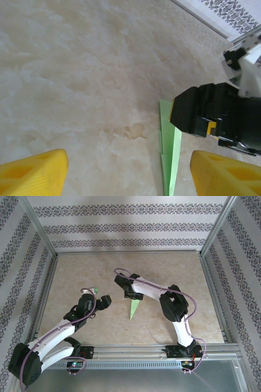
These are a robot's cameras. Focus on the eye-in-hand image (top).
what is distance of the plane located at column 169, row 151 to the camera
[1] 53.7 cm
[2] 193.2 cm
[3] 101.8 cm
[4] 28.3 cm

4

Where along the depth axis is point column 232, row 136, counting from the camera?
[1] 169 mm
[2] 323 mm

1

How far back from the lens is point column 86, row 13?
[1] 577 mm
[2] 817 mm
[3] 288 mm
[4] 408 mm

3

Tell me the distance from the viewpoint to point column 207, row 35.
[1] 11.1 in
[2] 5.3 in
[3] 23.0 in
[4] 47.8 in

3

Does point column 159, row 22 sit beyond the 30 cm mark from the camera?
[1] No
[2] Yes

2

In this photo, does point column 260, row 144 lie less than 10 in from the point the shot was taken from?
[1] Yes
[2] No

1

